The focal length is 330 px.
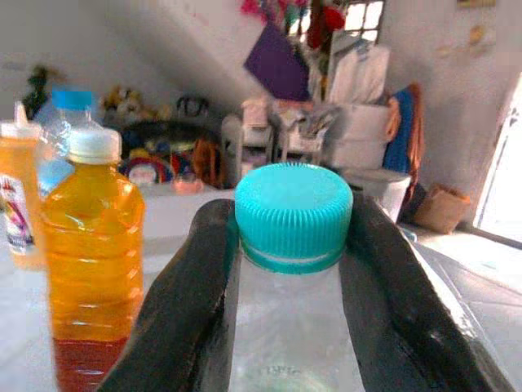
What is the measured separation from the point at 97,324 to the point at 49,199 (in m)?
0.083

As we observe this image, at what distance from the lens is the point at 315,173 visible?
3.69 inches

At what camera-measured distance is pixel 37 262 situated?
1.213 ft

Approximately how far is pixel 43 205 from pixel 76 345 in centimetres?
9.3

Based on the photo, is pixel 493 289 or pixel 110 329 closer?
pixel 110 329

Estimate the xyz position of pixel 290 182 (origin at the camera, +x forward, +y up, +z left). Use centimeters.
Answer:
(8.9, 0.3, -0.8)

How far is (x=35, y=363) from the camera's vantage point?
26.4 cm

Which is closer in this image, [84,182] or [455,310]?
[455,310]

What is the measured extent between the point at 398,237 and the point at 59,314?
0.216 meters

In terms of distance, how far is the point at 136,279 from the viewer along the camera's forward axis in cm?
21.3

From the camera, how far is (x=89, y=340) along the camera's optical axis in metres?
0.209

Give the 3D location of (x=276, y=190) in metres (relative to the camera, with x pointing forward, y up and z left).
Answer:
(0.084, 0.000, -0.004)

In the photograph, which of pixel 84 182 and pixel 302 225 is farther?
pixel 84 182

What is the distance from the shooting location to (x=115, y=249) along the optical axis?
19.4 cm

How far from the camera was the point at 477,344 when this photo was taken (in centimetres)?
5.7

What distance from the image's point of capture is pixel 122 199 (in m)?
0.198

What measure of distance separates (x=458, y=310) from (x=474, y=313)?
44.5 cm
